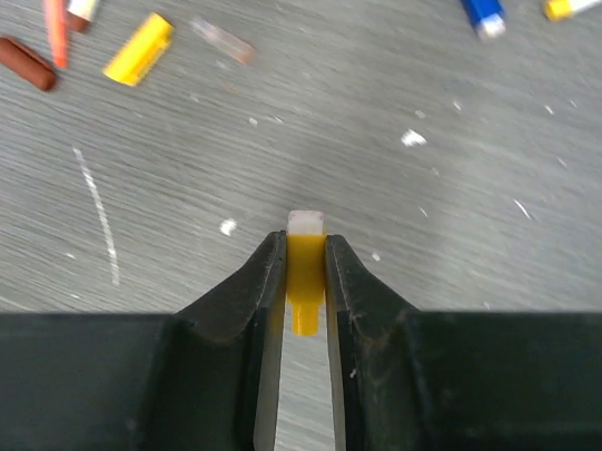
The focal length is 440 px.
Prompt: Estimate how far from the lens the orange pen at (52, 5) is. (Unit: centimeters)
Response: I'd say 23.2 cm.

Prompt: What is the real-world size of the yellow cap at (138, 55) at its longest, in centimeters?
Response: Maybe 3.9 cm.

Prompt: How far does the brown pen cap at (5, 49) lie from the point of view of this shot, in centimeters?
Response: Depth: 23.3 cm.

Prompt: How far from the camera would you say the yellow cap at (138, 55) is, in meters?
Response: The camera is 0.226 m from the yellow cap at (138, 55).

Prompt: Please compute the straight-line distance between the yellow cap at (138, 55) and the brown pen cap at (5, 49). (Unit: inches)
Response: I get 3.0 in.

